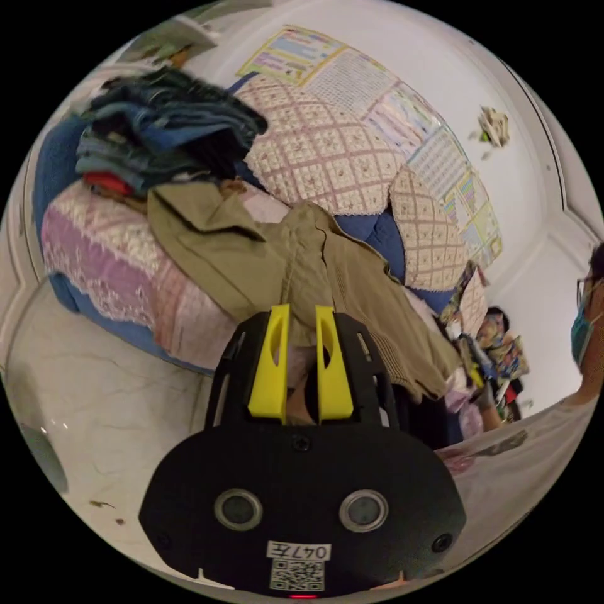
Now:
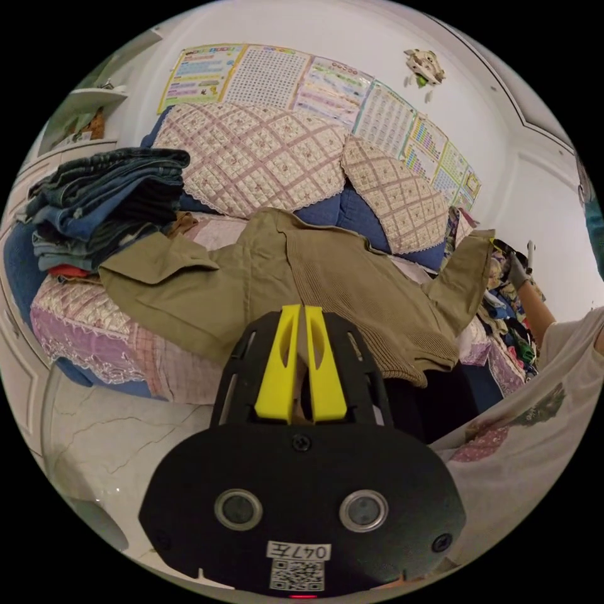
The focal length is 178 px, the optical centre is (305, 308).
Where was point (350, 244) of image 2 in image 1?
[373, 263]
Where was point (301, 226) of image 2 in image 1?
[336, 231]
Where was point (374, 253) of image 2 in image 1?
[391, 278]
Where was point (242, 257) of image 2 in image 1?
[289, 238]
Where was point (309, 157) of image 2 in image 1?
[365, 172]
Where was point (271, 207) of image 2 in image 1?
[315, 204]
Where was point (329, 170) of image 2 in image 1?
[378, 190]
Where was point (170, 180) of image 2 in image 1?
[243, 140]
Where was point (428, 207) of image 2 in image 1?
[450, 254]
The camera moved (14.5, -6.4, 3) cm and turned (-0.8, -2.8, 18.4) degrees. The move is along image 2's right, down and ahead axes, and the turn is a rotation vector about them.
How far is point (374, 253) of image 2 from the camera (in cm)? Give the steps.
Same point in image 1: (391, 278)
Lens distortion: too large to triangulate
Depth by eye: about 163.2 cm
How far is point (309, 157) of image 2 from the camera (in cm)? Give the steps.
Same point in image 1: (365, 172)
Lens distortion: too large to triangulate
Depth by eye: about 120.7 cm
